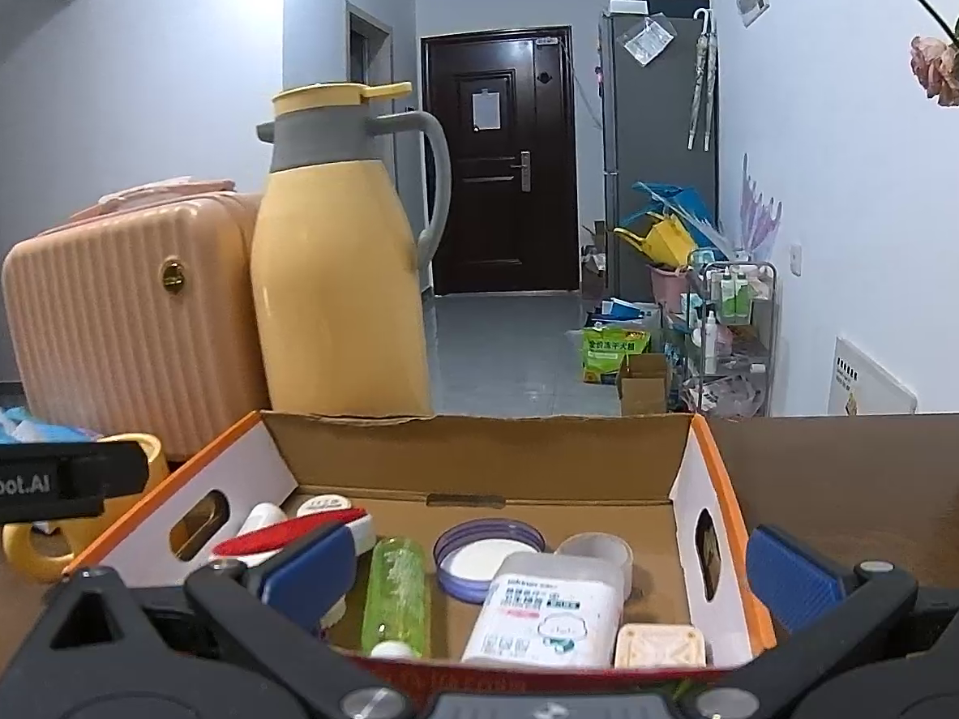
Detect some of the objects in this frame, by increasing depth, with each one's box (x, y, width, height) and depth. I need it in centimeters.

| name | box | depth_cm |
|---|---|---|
| white wet wipes pack | [462, 572, 160, 98] | 24.9 |
| green bottle | [362, 537, 68, 122] | 26.9 |
| purple round lid | [433, 518, 113, 86] | 31.7 |
| open cardboard box | [71, 413, 703, 287] | 40.9 |
| yellow thermos jug | [251, 83, 201, 334] | 41.0 |
| pink suitcase | [2, 179, 266, 281] | 41.4 |
| open cardboard box | [616, 353, 54, 64] | 209.6 |

